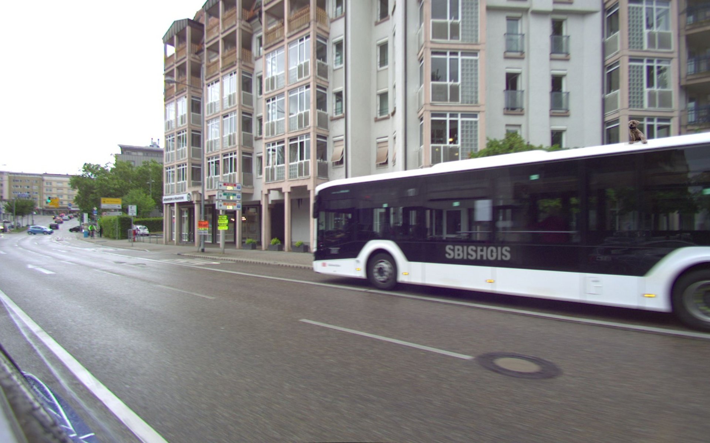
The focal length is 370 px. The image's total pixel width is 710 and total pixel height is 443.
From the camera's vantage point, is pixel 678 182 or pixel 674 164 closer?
pixel 674 164

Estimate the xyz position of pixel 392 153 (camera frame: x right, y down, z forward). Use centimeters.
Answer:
(237, -357, 2032)

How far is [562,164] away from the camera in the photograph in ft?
21.5

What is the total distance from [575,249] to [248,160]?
25.5 m

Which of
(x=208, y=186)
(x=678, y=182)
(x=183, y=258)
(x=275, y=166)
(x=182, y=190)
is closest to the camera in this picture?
(x=678, y=182)

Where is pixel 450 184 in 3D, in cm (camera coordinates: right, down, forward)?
(224, -78, 822)

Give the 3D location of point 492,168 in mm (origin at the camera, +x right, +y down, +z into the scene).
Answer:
(2861, -1016, 7390)

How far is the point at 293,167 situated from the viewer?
2159cm

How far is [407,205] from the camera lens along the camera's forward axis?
1165cm

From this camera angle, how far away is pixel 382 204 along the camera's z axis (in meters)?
9.91

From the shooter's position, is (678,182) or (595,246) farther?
(678,182)

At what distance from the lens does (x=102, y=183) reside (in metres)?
77.4

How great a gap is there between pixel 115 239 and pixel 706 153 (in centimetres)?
5179

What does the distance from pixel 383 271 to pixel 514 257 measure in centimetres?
326

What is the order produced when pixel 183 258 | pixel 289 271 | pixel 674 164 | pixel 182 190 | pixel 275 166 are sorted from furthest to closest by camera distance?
1. pixel 182 190
2. pixel 275 166
3. pixel 183 258
4. pixel 289 271
5. pixel 674 164

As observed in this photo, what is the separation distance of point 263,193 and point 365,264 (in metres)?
15.3

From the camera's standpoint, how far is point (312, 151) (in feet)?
76.7

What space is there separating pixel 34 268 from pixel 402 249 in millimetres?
16790

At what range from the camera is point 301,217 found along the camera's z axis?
2622 centimetres

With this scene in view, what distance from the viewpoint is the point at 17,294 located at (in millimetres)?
8976

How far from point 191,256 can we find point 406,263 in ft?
60.9

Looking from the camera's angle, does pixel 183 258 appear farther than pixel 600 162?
Yes

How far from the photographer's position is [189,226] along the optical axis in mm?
37550
